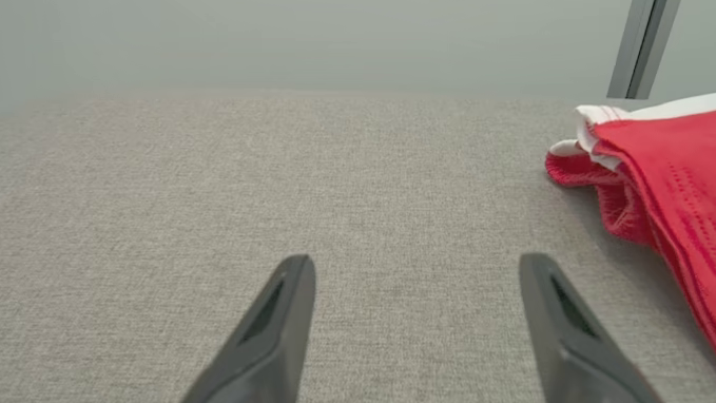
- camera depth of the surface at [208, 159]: 33.5 centimetres
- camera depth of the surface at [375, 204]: 27.9 centimetres
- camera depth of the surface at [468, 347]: 19.7 centimetres
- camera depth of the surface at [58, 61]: 76.2 centimetres
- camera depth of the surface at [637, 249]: 23.6 centimetres
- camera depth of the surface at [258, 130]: 37.1 centimetres
